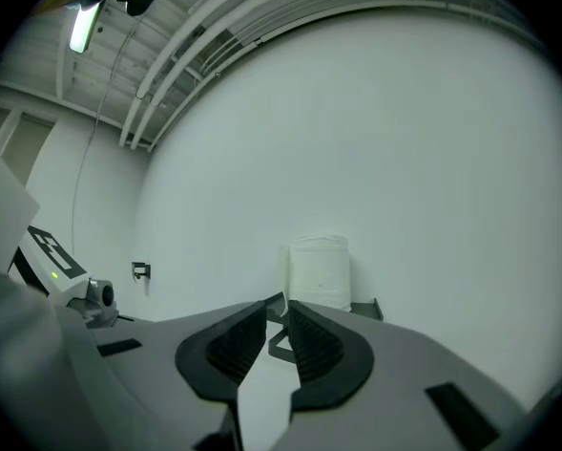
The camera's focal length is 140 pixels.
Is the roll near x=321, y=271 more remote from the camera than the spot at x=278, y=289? nope
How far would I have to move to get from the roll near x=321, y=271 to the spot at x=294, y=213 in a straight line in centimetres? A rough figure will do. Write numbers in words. sixteen centimetres
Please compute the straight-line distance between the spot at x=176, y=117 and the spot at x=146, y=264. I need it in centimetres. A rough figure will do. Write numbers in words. one hundred fifty-two centimetres
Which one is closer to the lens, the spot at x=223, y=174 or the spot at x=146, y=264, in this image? the spot at x=223, y=174
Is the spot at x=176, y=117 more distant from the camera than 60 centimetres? yep
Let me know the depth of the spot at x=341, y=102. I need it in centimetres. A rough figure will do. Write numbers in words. thirty centimetres
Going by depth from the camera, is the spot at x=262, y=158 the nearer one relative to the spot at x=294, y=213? nope
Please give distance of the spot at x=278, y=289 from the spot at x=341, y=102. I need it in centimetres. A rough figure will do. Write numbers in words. forty-eight centimetres
